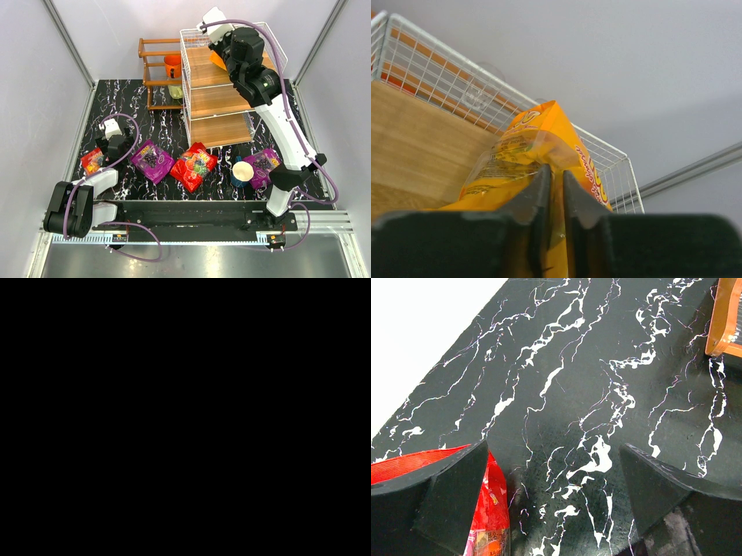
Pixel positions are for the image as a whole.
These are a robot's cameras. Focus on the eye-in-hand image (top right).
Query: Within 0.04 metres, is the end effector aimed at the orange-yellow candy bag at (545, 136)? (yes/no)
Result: Yes
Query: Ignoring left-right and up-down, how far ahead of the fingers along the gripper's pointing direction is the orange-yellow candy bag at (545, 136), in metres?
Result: 0.015
